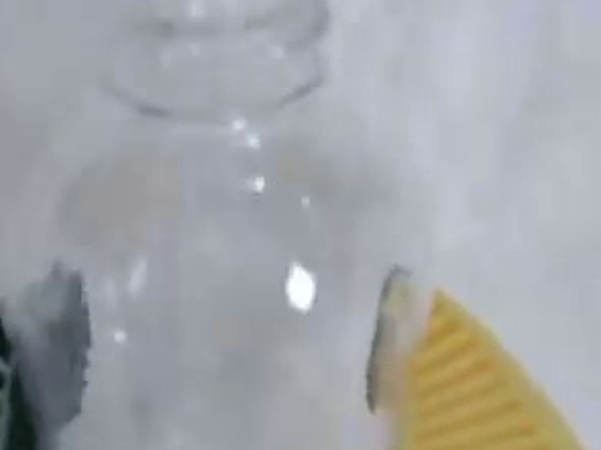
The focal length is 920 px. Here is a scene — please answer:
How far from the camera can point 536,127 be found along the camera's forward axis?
140 millimetres

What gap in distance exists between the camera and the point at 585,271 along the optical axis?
143mm

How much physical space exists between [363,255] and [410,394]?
0.031 metres

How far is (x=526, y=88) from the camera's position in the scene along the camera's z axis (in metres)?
0.139

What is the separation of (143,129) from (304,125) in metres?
0.025

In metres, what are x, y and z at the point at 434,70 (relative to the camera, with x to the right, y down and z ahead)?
(0.020, -0.023, 0.137)

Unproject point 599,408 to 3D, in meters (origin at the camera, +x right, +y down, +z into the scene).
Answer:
(0.044, 0.027, 0.147)

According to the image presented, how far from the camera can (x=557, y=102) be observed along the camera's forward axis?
0.457 ft

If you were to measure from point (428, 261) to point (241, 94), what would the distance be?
38 millimetres

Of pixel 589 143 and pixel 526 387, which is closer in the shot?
pixel 526 387

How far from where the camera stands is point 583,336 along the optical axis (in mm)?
145

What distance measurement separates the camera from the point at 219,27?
0.448 ft

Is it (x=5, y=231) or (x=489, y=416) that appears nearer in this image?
(x=489, y=416)

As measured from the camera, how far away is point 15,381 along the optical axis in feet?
0.372

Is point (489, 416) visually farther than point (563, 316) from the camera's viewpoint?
No

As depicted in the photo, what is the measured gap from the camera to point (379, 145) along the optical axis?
140 mm

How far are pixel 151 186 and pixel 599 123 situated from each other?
0.067 m

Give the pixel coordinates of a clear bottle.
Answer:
[210,194]
